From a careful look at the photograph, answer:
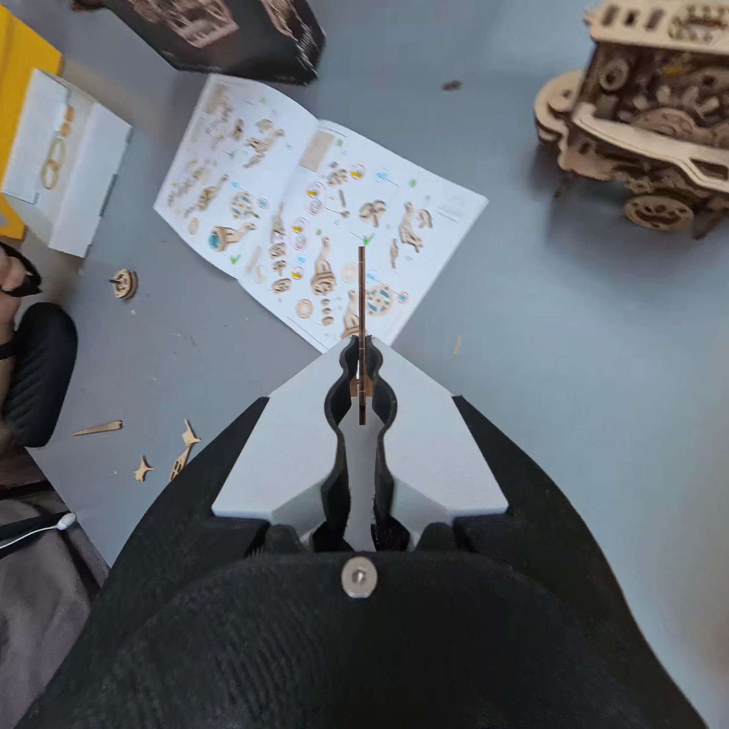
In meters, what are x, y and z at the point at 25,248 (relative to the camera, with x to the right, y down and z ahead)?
(-0.509, -0.174, 0.459)

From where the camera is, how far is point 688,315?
0.14 metres

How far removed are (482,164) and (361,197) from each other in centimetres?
7.9

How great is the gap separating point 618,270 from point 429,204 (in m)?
0.11

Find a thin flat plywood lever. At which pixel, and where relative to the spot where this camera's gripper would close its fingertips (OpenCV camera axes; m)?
[362, 300], offset (0.000, -0.018, -0.004)

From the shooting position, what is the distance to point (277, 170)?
0.24 meters

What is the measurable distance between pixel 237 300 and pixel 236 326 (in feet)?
0.08

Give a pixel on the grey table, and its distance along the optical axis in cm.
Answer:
(572, 354), 16.2 cm

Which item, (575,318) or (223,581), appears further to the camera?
(575,318)

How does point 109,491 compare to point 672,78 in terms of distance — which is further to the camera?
point 109,491

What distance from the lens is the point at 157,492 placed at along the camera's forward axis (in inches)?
11.89

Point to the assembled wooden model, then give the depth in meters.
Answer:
[647,130], 0.108 meters

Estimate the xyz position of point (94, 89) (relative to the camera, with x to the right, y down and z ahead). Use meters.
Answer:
(-0.343, -0.349, 0.389)

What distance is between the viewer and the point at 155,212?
0.32 metres

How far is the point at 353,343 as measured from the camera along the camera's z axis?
0.13 metres

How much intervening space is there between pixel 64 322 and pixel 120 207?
160 mm

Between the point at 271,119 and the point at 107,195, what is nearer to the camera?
the point at 271,119

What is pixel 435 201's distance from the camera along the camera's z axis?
0.20m

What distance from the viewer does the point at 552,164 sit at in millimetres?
169

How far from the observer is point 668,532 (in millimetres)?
143

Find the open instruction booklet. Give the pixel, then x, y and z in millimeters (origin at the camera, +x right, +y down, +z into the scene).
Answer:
(315, 220), at (-36, -107, 227)
